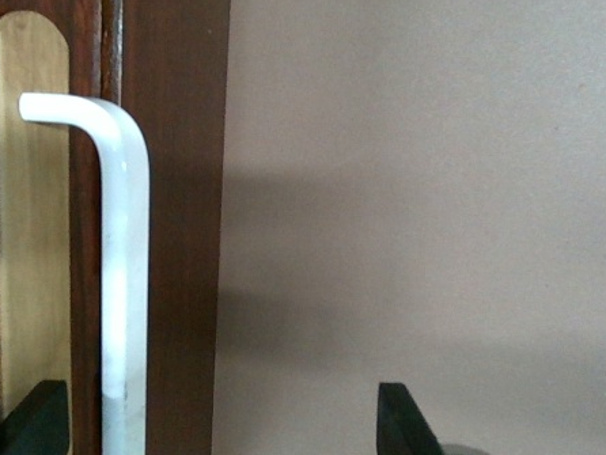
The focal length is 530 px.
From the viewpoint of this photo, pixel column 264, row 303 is 0.294 m away.
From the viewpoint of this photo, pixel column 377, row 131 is 0.264 m away.
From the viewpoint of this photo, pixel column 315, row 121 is 0.270 m away.
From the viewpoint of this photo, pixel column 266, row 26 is 0.267 m away.
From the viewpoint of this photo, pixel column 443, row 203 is 0.263 m away.
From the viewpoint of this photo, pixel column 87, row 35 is 0.155 m away.
